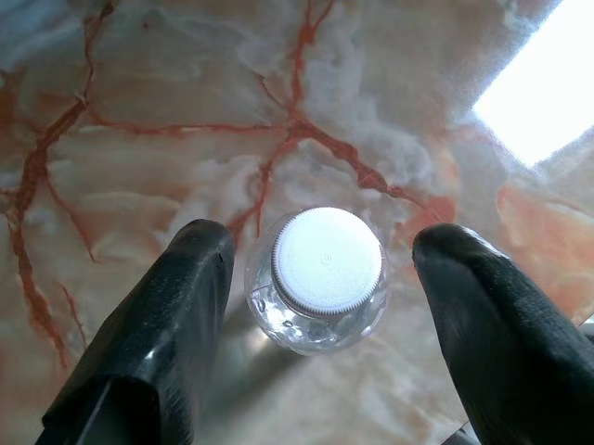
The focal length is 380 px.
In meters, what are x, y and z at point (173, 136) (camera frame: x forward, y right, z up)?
(0.249, -0.086, 0.059)

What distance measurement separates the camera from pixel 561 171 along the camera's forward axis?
24.6 centimetres

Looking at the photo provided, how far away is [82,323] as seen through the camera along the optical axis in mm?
220

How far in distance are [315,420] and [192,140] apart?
0.620 feet

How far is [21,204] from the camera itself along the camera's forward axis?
0.24 m

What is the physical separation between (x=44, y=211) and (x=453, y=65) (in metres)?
0.29

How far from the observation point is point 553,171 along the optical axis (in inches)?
9.70

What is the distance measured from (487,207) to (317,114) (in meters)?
0.13

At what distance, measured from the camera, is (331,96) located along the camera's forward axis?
257 mm

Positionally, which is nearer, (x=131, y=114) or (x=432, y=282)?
(x=432, y=282)

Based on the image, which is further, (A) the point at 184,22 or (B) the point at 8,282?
(A) the point at 184,22

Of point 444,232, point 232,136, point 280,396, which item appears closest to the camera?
point 444,232

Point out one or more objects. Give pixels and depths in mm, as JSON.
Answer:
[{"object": "white cap", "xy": [327, 259], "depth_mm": 95}]

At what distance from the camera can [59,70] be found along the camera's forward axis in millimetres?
261

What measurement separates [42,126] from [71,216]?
0.07 metres

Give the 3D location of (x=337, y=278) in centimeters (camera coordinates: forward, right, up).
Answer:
(9.4, 0.9, -1.4)

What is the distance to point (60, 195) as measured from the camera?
23.9cm

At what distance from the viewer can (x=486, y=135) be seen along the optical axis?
252 millimetres
